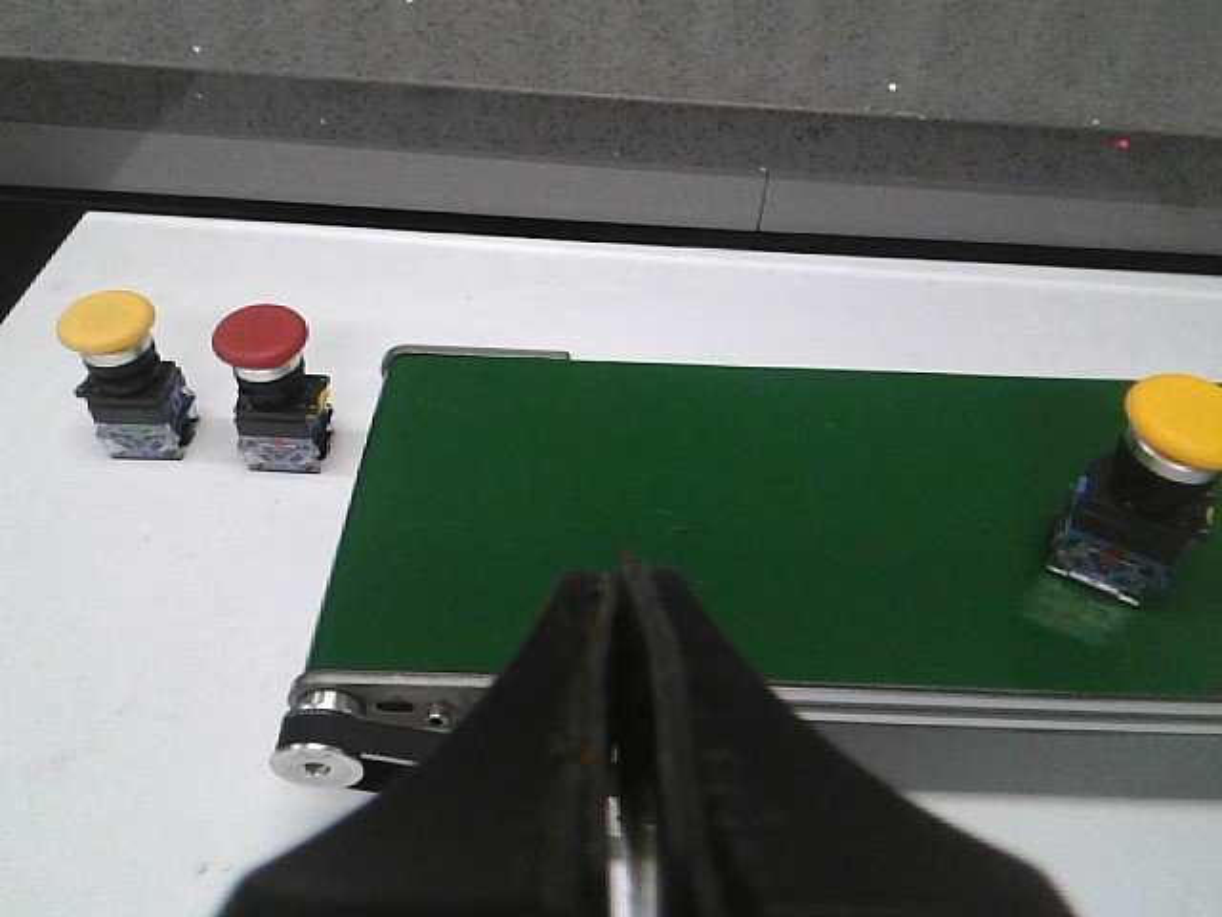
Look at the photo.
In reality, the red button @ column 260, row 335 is 0.04 m wide.
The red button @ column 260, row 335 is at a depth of 0.40 m.
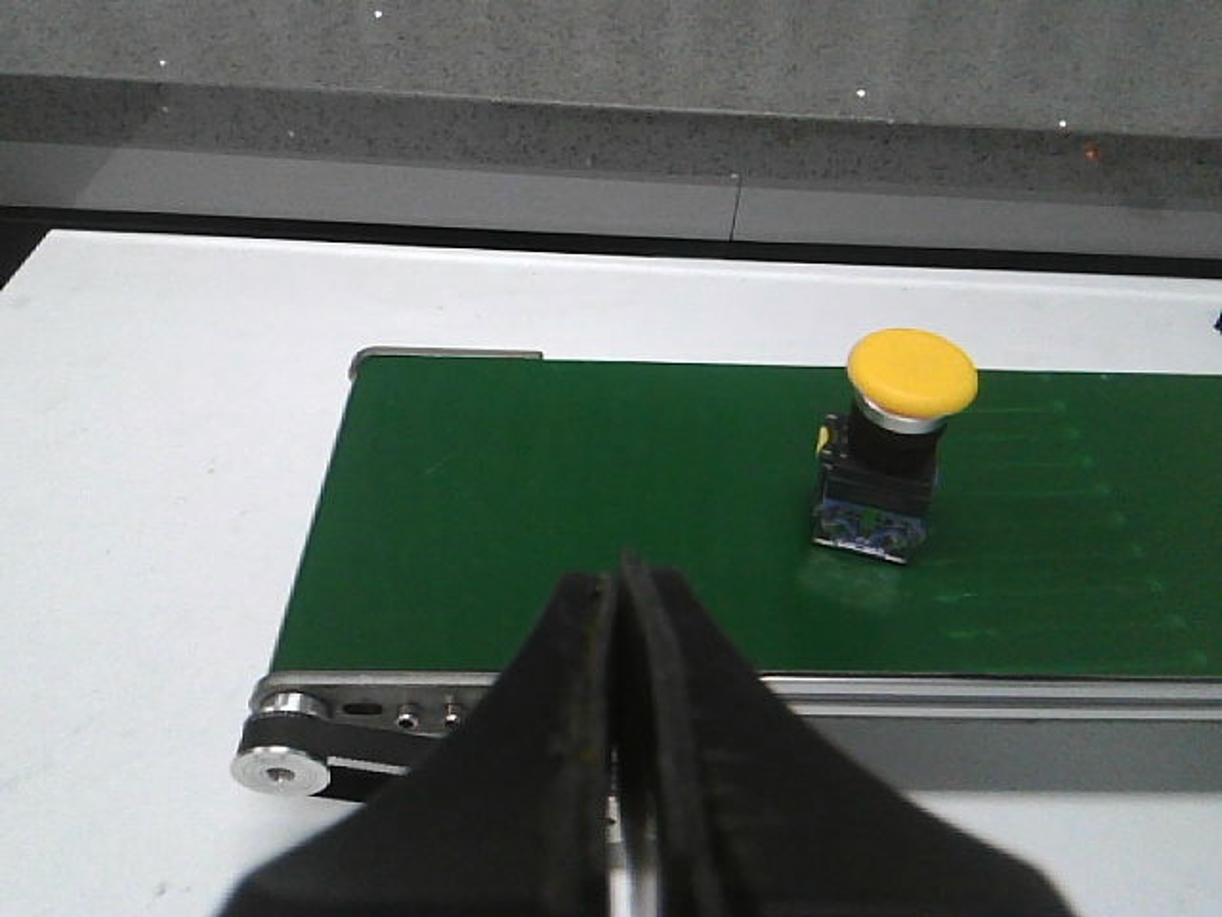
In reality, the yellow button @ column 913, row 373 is 0.04 m wide.
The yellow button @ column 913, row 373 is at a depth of 0.28 m.
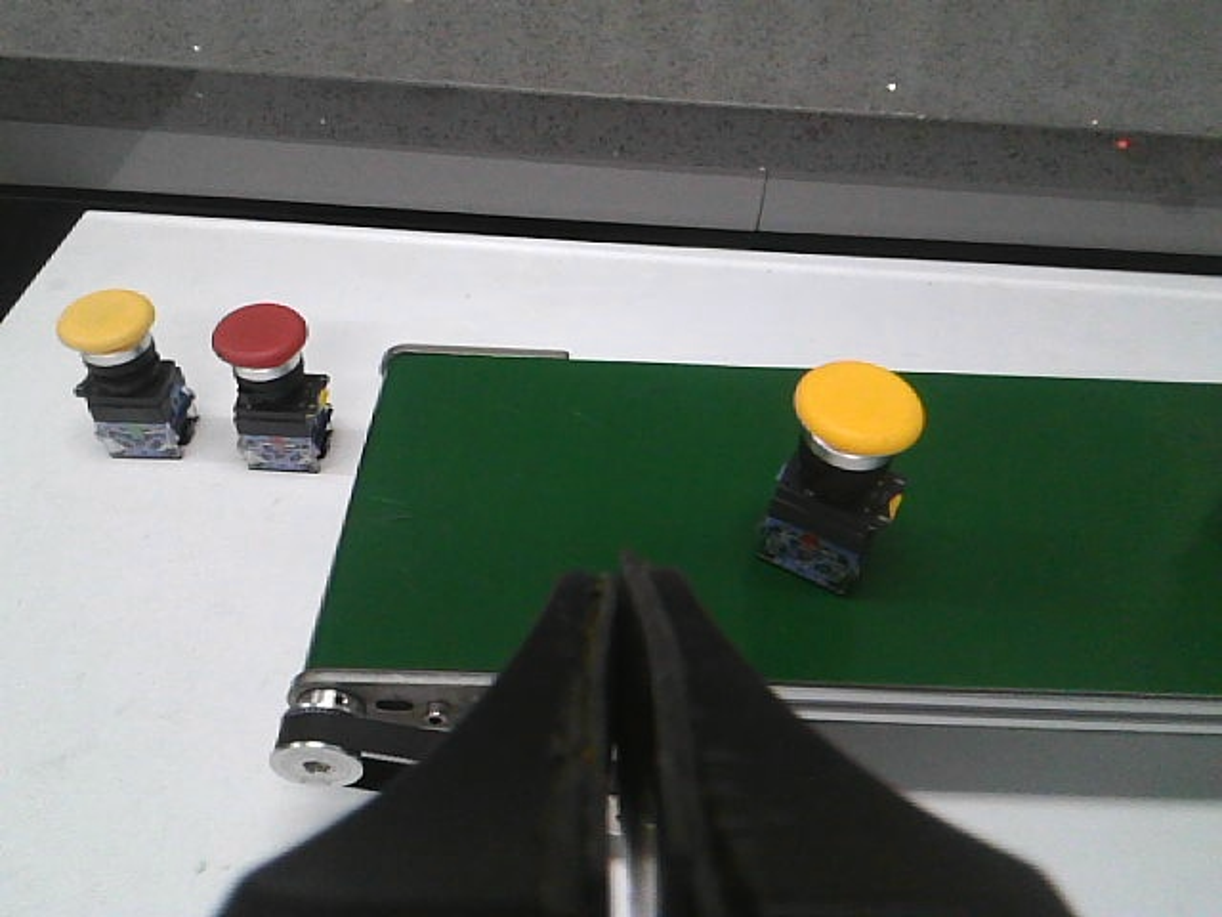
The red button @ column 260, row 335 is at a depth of 0.40 m.
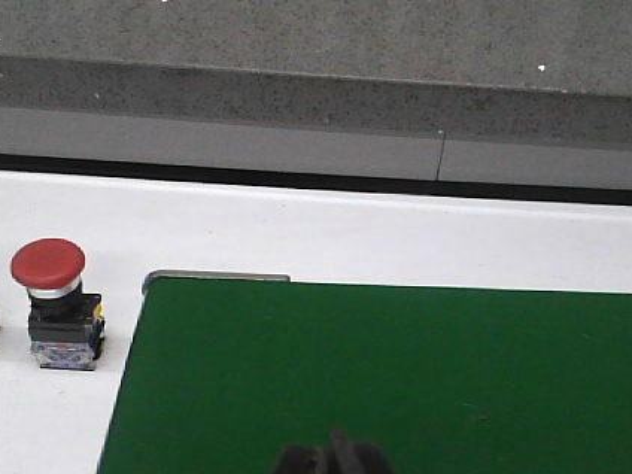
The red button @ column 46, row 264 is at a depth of 0.40 m.
